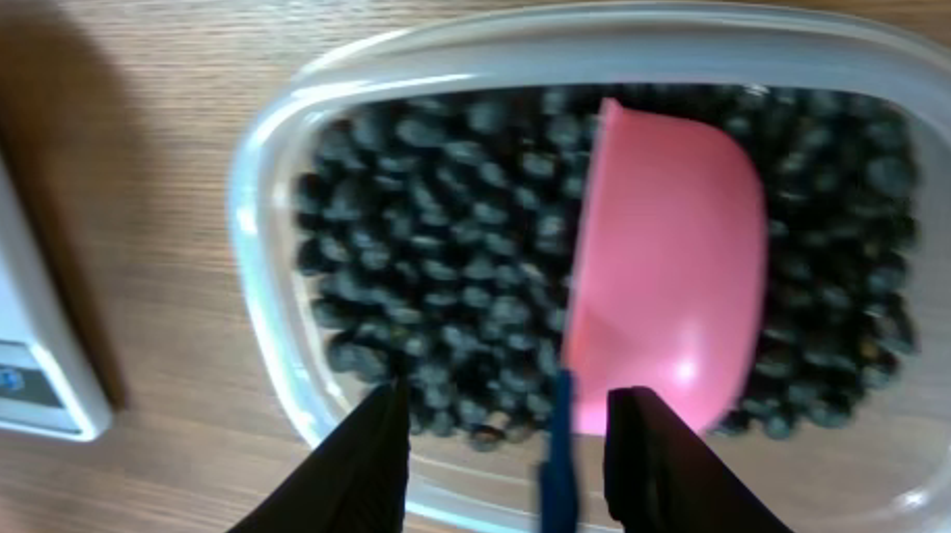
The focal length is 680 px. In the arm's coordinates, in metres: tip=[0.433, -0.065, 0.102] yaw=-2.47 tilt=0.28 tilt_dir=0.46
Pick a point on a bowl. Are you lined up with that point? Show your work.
Bowl: pixel (904, 480)
Going straight down, the gripper lands at: (589, 237)
Error right in the picture ≈ 0.094 m
Error up in the picture ≈ -0.097 m
Picture right, in the arm's axes = (cos(yaw), sin(yaw)) = (cos(-2.47), sin(-2.47)) = (-0.783, -0.622)
Picture up, in the arm's axes = (-sin(yaw), cos(yaw)) = (0.622, -0.783)
Move = error right × picture right + error up × picture up = 0.094 × (-0.783, -0.622) + (-0.097) × (0.622, -0.783) = (-0.134, 0.017) m
New position = tip + move = (0.433, -0.065) + (-0.134, 0.017) = (0.299, -0.048) m
Distance to move = √((-0.134)² + 0.017²) = 0.135 m
Lined up (within 0.02 m)? 0.135 ≥ 0.02, so no
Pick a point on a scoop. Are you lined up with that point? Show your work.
Scoop: pixel (673, 171)
Going straight down, the gripper lands at: (589, 237)
Error right in the picture ≈ 0.017 m
Error up in the picture ≈ 0.020 m
Picture right, in the arm's axes = (cos(yaw), sin(yaw)) = (cos(-2.47), sin(-2.47)) = (-0.783, -0.622)
Picture up, in the arm's axes = (-sin(yaw), cos(yaw)) = (0.622, -0.783)
Move = error right × picture right + error up × picture up = 0.017 × (-0.783, -0.622) + 0.020 × (0.622, -0.783) = (-0.001, -0.026) m
New position = tip + move = (0.433, -0.065) + (-0.001, -0.026) = (0.432, -0.091) m
Distance to move = √((-0.001)² + (-0.026)²) = 0.026 m
Lined up (within 0.02 m)? 0.026 ≥ 0.02, so no
